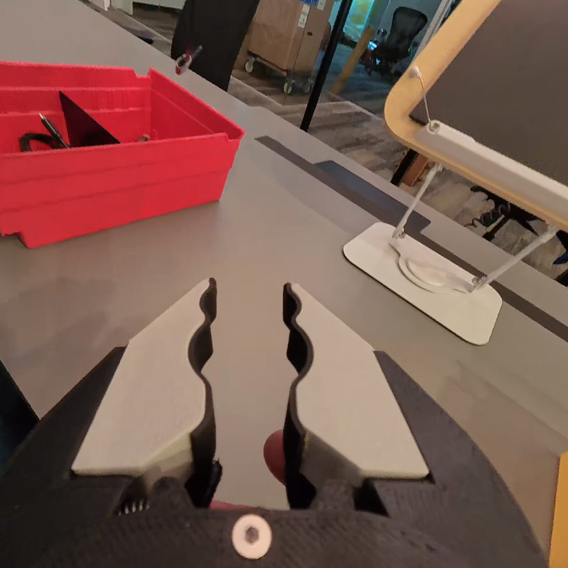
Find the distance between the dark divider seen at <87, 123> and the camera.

about 0.405 meters

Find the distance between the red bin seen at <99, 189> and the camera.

about 0.325 meters

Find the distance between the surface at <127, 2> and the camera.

about 4.274 meters

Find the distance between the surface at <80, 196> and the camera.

about 0.317 meters

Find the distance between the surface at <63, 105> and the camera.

about 0.424 meters

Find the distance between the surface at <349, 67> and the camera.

about 4.282 meters

